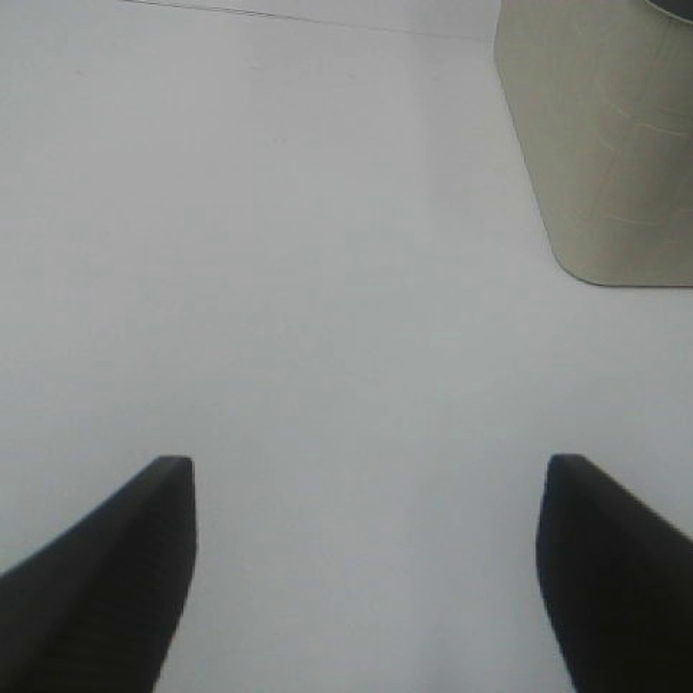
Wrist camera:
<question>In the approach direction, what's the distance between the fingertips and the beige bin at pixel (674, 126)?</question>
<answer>0.270 meters</answer>
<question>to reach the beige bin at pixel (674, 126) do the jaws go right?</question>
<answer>yes</answer>
